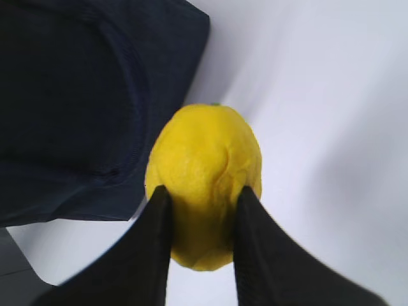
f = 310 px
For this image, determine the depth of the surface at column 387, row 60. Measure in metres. 0.246
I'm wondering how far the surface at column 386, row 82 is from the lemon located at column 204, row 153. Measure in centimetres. 20.5
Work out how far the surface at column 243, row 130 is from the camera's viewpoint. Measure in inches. 4.7
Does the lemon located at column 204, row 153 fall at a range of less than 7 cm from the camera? no
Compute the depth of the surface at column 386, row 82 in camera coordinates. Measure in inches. 9.7
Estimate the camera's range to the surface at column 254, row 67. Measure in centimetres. 29.9
